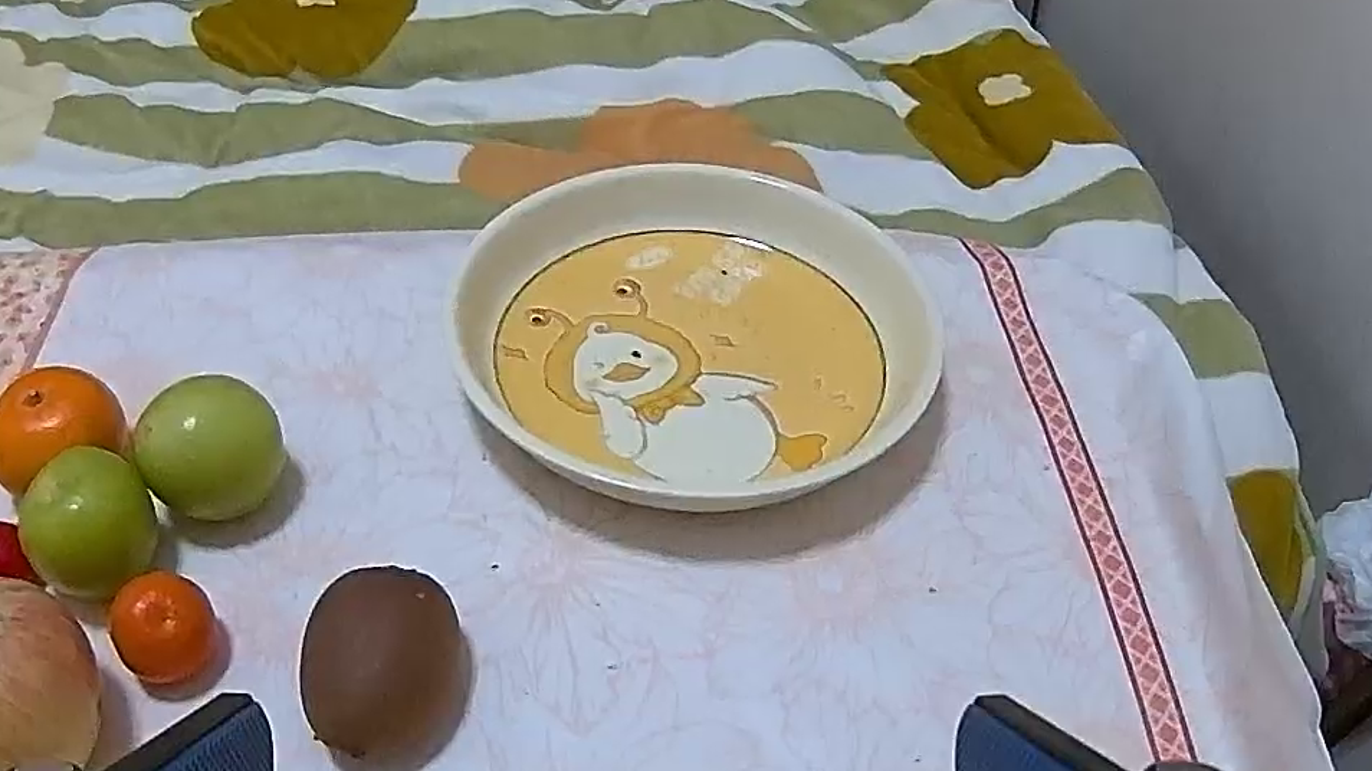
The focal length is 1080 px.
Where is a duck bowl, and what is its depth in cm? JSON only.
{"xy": [702, 340], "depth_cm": 45.7}
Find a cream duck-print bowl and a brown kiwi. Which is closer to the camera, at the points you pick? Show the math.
Cream duck-print bowl: at (908, 373), depth ≈ 42.4 cm
Brown kiwi: at (383, 668), depth ≈ 32.1 cm
Depths: 32.1 < 42.4
Closer to the camera: brown kiwi
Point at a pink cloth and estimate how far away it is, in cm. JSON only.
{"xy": [663, 718], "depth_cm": 34.5}
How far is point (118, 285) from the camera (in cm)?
49.3
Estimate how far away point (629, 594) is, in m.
0.377
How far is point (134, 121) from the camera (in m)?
0.916
